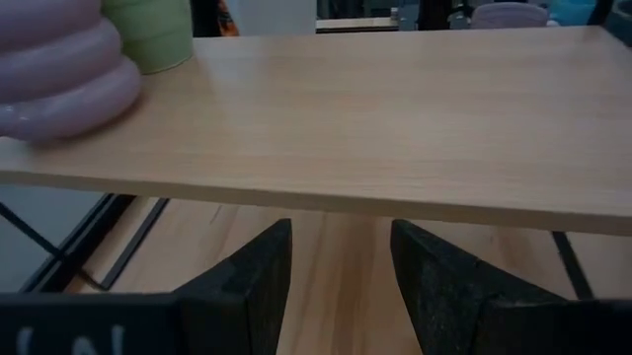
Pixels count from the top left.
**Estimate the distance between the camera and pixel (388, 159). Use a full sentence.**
The depth at pixel (388, 159) is 152 millimetres.

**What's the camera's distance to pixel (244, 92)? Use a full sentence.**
Pixel (244, 92) lies at roughly 213 millimetres from the camera.

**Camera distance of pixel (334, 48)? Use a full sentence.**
The estimated depth of pixel (334, 48) from the camera is 253 millimetres.

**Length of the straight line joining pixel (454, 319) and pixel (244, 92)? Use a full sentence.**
The estimated distance from pixel (244, 92) to pixel (454, 319) is 187 millimetres.

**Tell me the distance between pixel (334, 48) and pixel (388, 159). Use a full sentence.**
As the crow flies, pixel (334, 48) to pixel (388, 159) is 140 millimetres.

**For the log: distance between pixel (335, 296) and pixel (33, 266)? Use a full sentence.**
In the real scene, pixel (335, 296) and pixel (33, 266) are separated by 272 millimetres, point to point.

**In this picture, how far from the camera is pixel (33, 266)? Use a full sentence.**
From the lens, pixel (33, 266) is about 285 millimetres away.

